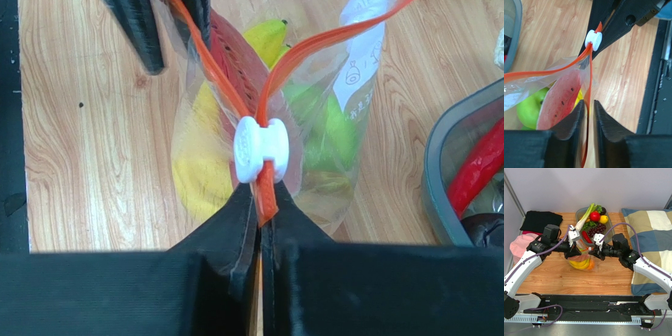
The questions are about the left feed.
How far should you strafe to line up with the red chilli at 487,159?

right 21.6 cm

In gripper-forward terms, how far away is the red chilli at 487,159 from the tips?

13.9 cm

